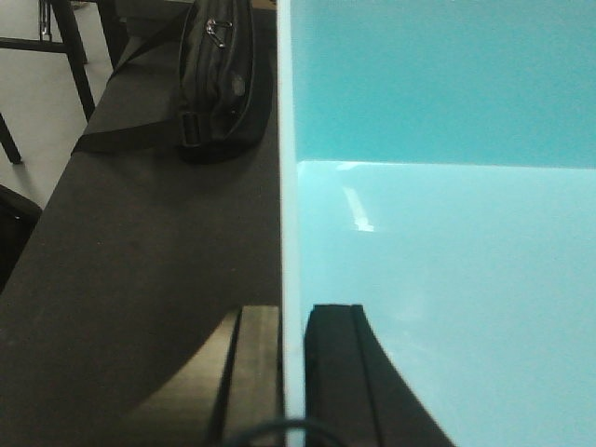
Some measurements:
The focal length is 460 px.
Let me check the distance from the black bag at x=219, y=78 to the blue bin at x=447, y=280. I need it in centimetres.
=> About 46.6 centimetres.
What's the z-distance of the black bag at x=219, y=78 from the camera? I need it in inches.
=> The depth is 23.7 inches.
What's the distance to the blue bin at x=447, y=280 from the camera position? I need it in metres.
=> Around 0.212 metres.
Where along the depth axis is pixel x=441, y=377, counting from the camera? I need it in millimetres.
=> 191 millimetres or so.
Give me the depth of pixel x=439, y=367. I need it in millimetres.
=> I'd say 193 millimetres.
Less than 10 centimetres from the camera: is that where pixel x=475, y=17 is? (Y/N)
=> N
